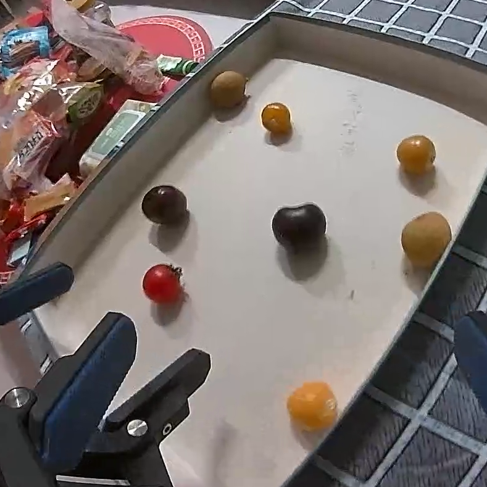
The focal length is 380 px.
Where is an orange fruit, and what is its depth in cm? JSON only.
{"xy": [311, 406], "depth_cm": 14.7}
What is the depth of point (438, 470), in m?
0.13
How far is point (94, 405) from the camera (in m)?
0.08
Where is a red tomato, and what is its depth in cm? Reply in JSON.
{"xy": [160, 283], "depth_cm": 19.3}
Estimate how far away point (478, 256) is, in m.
0.18
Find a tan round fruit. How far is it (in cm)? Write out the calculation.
Pixel: (428, 233)
Endpoints: (407, 257), (445, 219)
Apparent size = √((445 - 407)² + (257 - 219)²) = 54 px
Actual size ≈ 2.6 cm
Distance from the camera = focal length · actual size / apparent size = 380 · 2.6 / 54 = 18.3 cm
